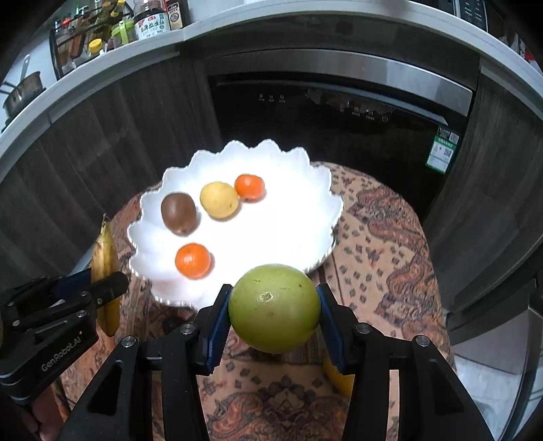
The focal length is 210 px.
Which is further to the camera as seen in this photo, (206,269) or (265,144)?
(265,144)

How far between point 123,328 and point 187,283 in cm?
12.9

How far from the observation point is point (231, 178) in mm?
348

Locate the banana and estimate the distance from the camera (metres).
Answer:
(106, 257), 0.124 metres

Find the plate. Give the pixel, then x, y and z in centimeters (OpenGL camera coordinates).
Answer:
[299,210], at (3.5, 3.2, -29.5)

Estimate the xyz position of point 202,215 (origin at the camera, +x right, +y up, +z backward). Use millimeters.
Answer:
(-115, 29, -322)

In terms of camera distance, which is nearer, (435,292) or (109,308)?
(109,308)

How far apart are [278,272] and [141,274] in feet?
0.628

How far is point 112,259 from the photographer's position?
0.130 metres

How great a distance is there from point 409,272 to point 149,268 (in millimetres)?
335

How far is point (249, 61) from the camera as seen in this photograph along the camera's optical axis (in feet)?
1.113

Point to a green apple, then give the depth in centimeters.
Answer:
[274, 307], 8.5 centimeters

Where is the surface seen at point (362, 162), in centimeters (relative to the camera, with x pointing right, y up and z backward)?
(18.5, 14.9, -39.5)

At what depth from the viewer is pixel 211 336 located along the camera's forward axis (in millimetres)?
72

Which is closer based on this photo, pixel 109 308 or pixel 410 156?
pixel 109 308

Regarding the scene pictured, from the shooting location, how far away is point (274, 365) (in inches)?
7.49

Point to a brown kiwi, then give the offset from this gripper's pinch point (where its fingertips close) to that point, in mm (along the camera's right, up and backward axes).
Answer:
(178,213), offset (-137, 65, -145)

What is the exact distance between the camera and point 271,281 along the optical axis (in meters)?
0.091

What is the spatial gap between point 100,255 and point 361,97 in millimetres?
424

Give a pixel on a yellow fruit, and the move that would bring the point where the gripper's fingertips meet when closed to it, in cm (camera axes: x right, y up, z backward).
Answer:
[219,199], offset (-7.8, 8.3, -15.1)

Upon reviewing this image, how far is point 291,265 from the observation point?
0.240m

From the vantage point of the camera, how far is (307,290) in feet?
0.300

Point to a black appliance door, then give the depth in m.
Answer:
(339, 129), 0.368 m
